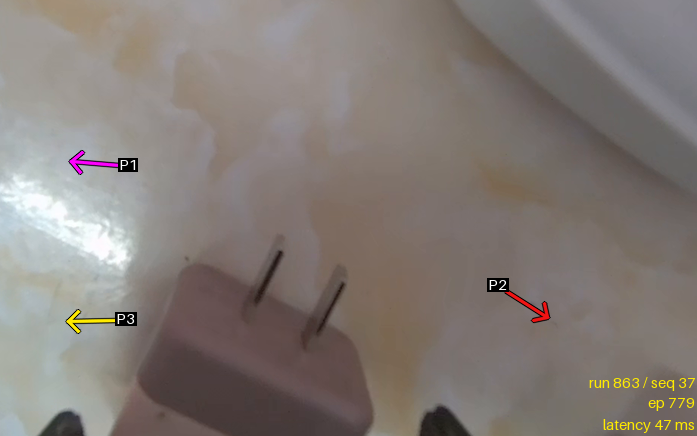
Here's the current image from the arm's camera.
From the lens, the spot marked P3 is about 11cm away.
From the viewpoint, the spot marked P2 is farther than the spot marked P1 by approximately 3cm.
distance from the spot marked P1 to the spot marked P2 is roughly 11cm
